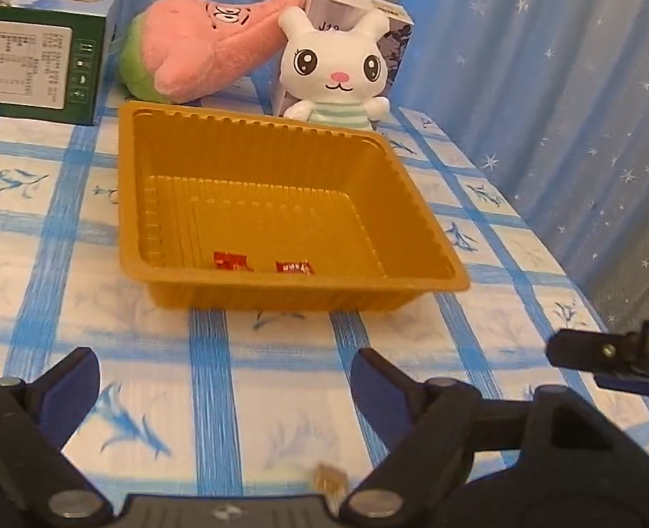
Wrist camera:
Question: Of the two, the spot at pixel (240, 454) and the spot at pixel (636, 344), which one is farther back? Answer in a sentence.
Answer: The spot at pixel (240, 454) lies farther out.

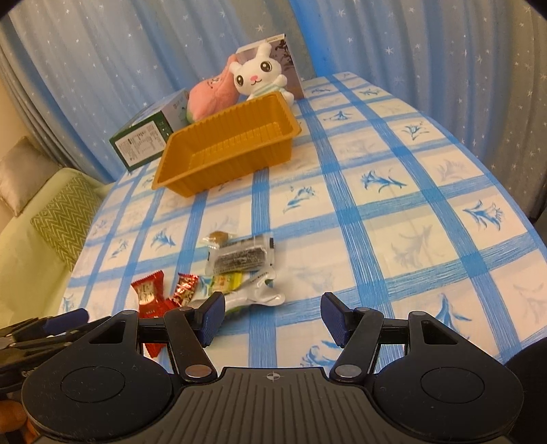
Question: Of the two, the spot at pixel (239, 247) and the spot at pixel (374, 278), which one is farther back? Answer in a sentence.
Answer: The spot at pixel (239, 247) lies farther out.

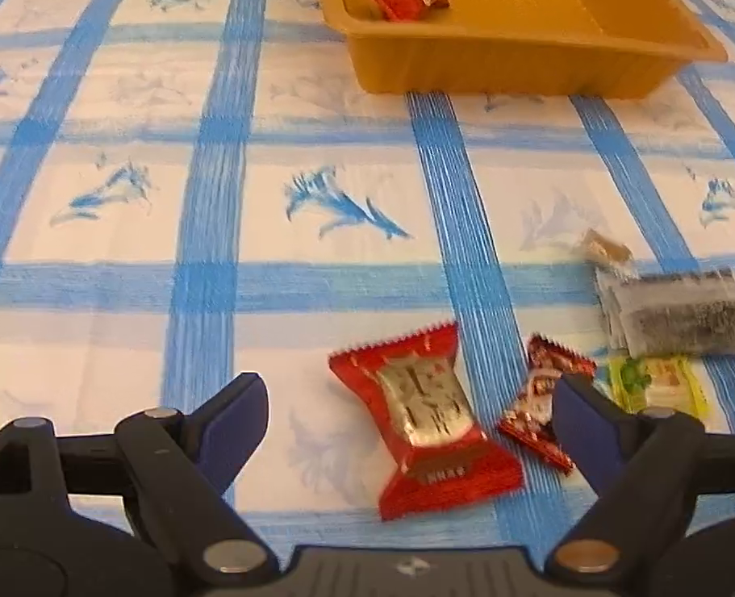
Question: Of the two, the spot at pixel (55, 361) and the spot at pixel (465, 108), which one is farther back? Answer in a sentence.
Answer: The spot at pixel (465, 108) lies farther out.

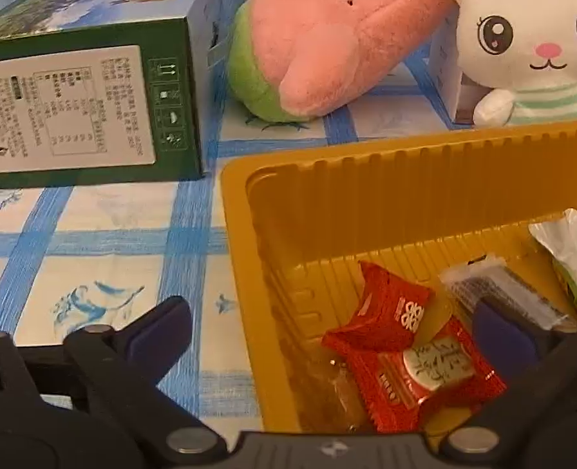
Question: Of the two, the spot at pixel (465, 364) and the spot at pixel (333, 11), which one is farther back? Answer in a sentence.
Answer: The spot at pixel (333, 11) lies farther out.

